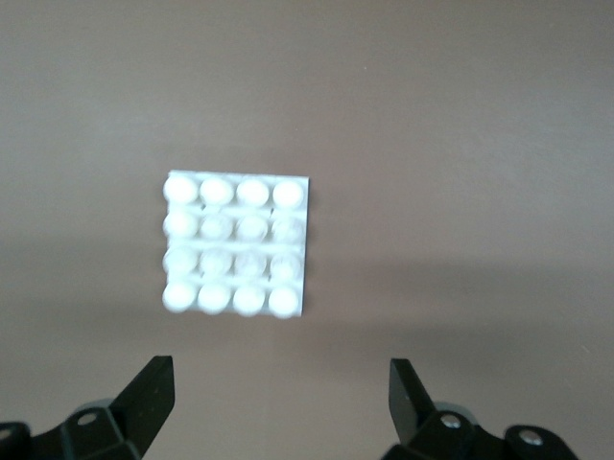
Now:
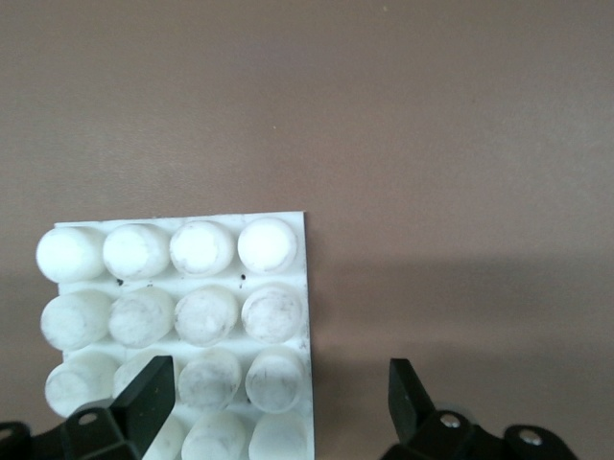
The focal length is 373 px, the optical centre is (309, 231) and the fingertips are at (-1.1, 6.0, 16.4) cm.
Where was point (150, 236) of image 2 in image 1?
[226, 184]
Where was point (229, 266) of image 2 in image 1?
[265, 203]
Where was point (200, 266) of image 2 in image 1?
[251, 203]
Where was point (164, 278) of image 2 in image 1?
[231, 206]
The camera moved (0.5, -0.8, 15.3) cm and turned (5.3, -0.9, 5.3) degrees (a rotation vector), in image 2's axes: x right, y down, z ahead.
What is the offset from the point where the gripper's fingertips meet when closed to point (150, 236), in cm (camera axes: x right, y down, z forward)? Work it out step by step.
In image 1: (226, 184)
Lens distortion: small
Without the rotation = (226, 184) rotated by (-5.3, 0.9, -5.3) degrees = (230, 226)
Parallax in x = 230 - 150 = 80 px
Pixels from centre = 230 - 309 = -79 px
Depth = (focal length * move right - pixels from centre * move ahead) / parallax = (373 * 0.5 - (-79) * 15.3) / 80 = (186.5 - (-1208.7)) / 80 = 1395.2 / 80 = 17.4 cm
Right of the camera = (x - centre x) * depth / focal length = (150 - 309) * 17.4 / 373 = -7.4 cm
Down from the camera = (y - centre y) * depth / focal length = (236 - 231) * 17.4 / 373 = 0.2 cm
From the fingertips = (right, down, depth) - fingertips = (-7.4, 0.2, 17.4) - (-1.1, 6.0, 16.4) = (-6.3, -5.8, 1.0) cm
Between the fingers? no
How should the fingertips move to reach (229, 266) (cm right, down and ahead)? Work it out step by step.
In image 1: (265, 203)
Lens distortion: small
Without the rotation = (265, 203) rotated by (-5.3, 0.9, -5.3) degrees = (270, 241)
Parallax in x = 270 - 229 = 41 px
Pixels from centre = 270 - 309 = -39 px
Depth = (focal length * move right - pixels from centre * move ahead) / parallax = (373 * 0.5 - (-39) * 15.3) / 41 = (186.5 - (-596.7)) / 41 = 783.2 / 41 = 19.1 cm
Right of the camera = (x - centre x) * depth / focal length = (229 - 309) * 19.1 / 373 = -4.1 cm
Down from the camera = (y - centre y) * depth / focal length = (266 - 231) * 19.1 / 373 = 1.8 cm
From the fingertips = (right, down, depth) - fingertips = (-4.1, 1.8, 19.1) - (-1.1, 6.0, 16.4) = (-3.0, -4.2, 2.7) cm
Between the fingers? no
